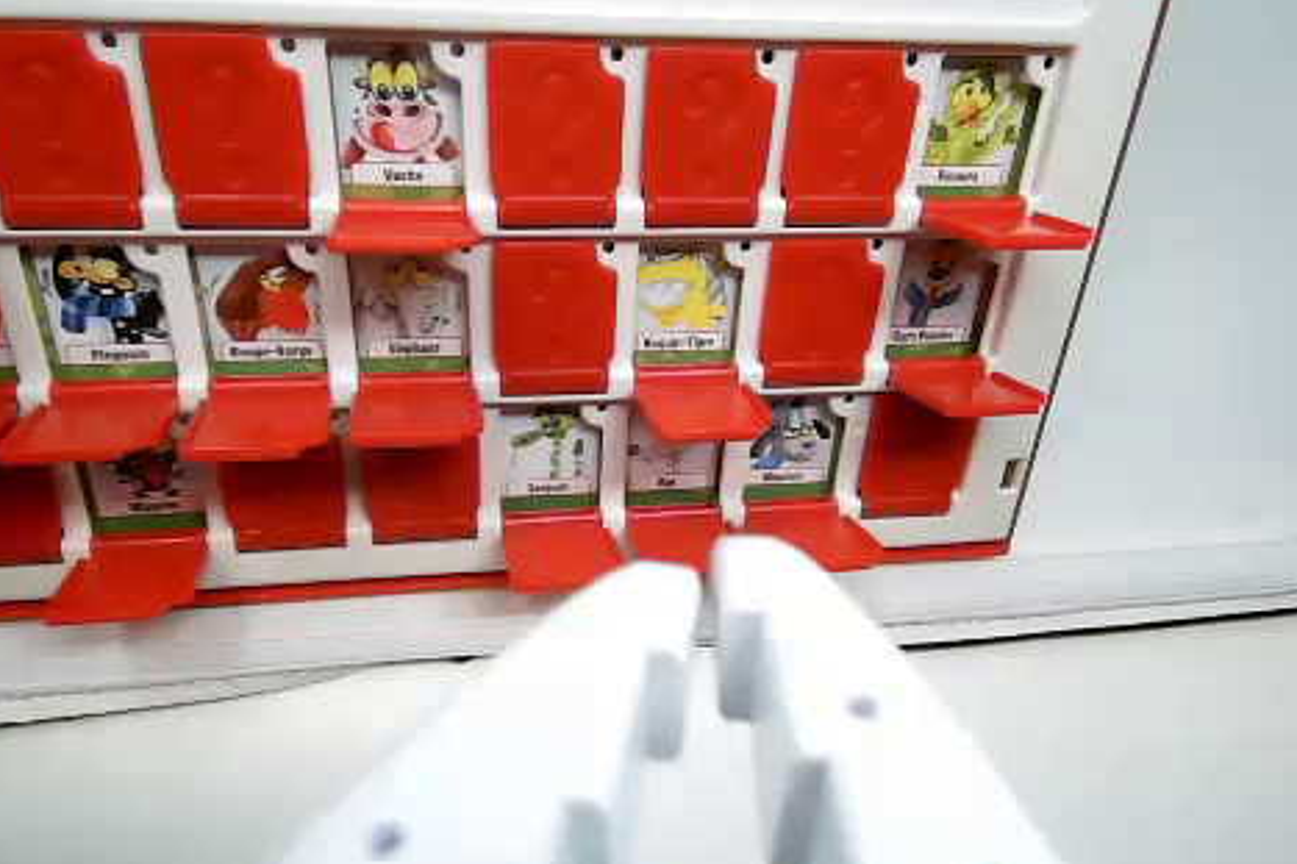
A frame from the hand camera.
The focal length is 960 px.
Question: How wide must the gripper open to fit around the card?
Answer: 2.4 cm.

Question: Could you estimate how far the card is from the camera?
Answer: 21.7 cm.

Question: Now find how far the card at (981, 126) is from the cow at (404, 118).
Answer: 12.8 cm.

